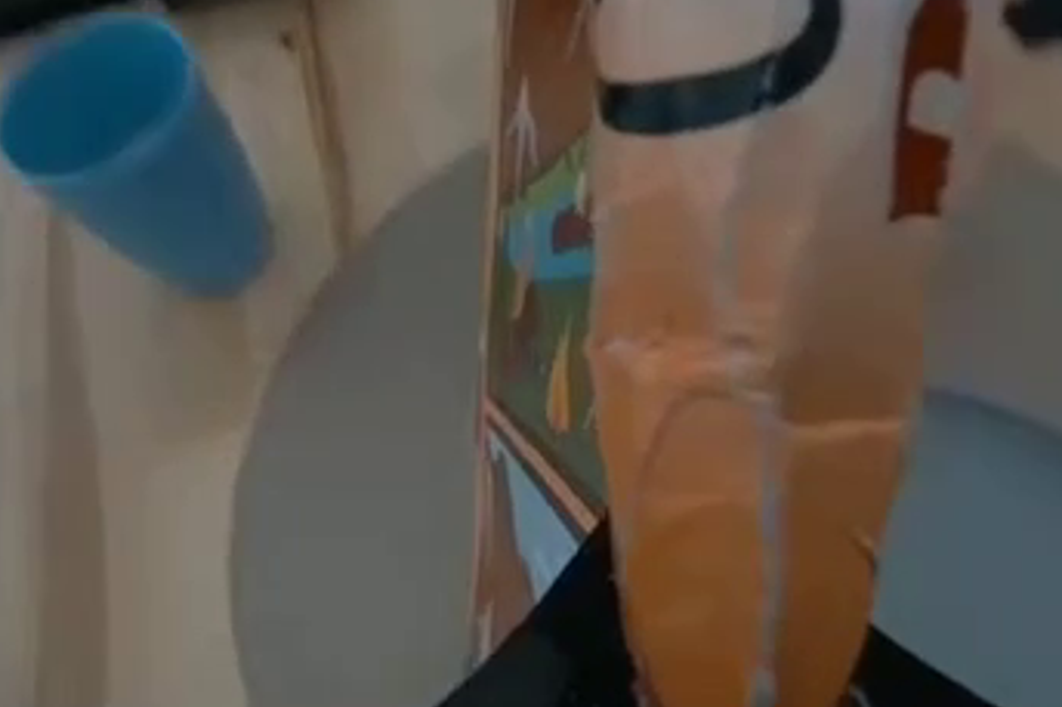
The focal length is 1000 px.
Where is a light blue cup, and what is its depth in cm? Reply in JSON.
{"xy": [183, 199], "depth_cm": 37.7}
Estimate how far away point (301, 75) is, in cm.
49.2
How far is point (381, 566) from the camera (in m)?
0.375
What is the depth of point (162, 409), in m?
0.418
